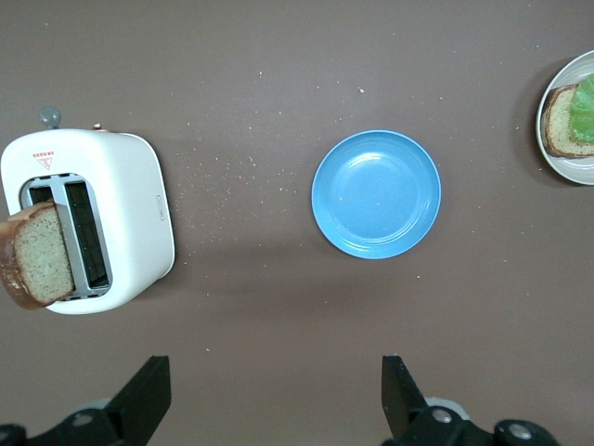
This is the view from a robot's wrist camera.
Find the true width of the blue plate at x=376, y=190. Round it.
The width across the blue plate at x=376, y=190 works out to 20 centimeters.
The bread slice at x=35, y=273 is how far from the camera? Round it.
Along the camera's viewing axis, the bread slice at x=35, y=273 is 37 centimeters out.
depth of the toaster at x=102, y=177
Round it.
The distance from the camera to the toaster at x=102, y=177 is 41 centimeters.
